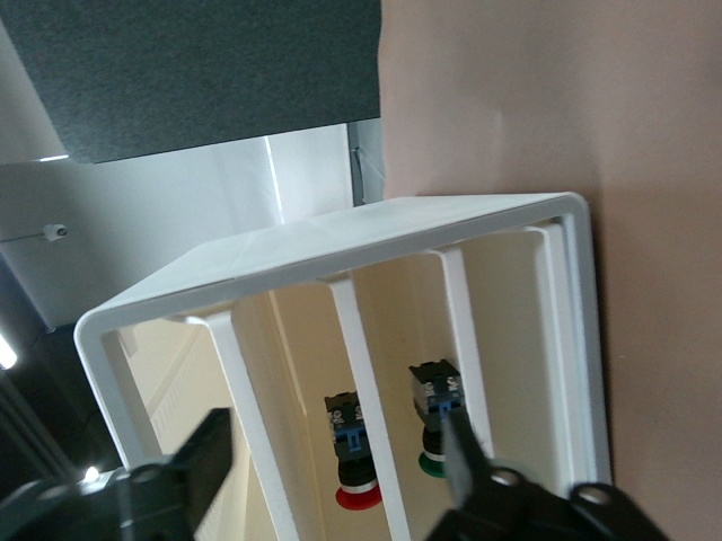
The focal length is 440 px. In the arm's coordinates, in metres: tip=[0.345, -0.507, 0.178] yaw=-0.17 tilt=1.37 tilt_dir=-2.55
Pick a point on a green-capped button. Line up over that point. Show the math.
Green-capped button: pixel (434, 424)
Going straight down, the gripper lands: right of the picture
Error right in the picture: about -0.047 m
Error up in the picture: about -0.137 m
Picture right, in the arm's axes = (cos(yaw), sin(yaw)) = (cos(-0.17), sin(-0.17)) = (0.986, -0.169)
Picture up, in the arm's axes = (-sin(yaw), cos(yaw)) = (0.169, 0.986)
Move = error right * picture right + error up * picture up = -0.047 * (0.986, -0.169) + (-0.137) * (0.169, 0.986) = (-0.069, -0.127) m
Target = tip + move = (0.345, -0.507) + (-0.069, -0.127) = (0.276, -0.634) m
Length of the move = sqrt((-0.069)^2 + (-0.127)^2) = 0.145 m
Lined up before the move (within 0.02 m)? 0.145 >= 0.02, so no
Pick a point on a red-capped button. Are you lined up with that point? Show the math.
Red-capped button: pixel (357, 448)
Going straight down, the gripper lands: right of the picture
Error right in the picture: about -0.048 m
Error up in the picture: about -0.144 m
Picture right, in the arm's axes = (cos(yaw), sin(yaw)) = (cos(-0.17), sin(-0.17)) = (0.986, -0.169)
Picture up, in the arm's axes = (-sin(yaw), cos(yaw)) = (0.169, 0.986)
Move = error right * picture right + error up * picture up = -0.048 * (0.986, -0.169) + (-0.144) * (0.169, 0.986) = (-0.072, -0.134) m
Target = tip + move = (0.345, -0.507) + (-0.072, -0.134) = (0.273, -0.641) m
Length of the move = sqrt((-0.072)^2 + (-0.134)^2) = 0.152 m
Lined up (within 0.02 m)? 0.152 >= 0.02, so no
